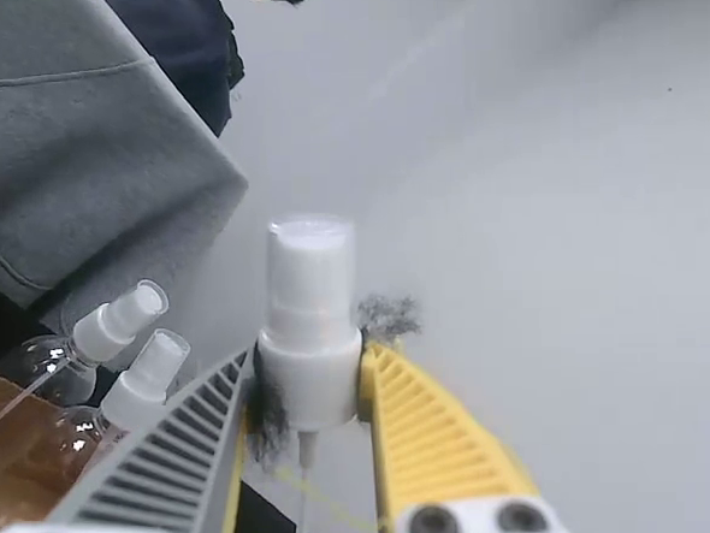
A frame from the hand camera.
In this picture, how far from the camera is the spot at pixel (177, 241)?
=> 0.626 metres
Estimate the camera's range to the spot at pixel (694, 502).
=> 0.690 metres
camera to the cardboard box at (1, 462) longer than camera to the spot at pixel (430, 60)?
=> no
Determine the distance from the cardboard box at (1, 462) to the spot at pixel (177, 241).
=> 0.400 metres
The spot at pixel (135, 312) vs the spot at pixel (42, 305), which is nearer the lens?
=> the spot at pixel (135, 312)
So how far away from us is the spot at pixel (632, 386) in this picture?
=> 0.794 metres
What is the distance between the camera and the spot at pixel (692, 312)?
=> 0.805 metres
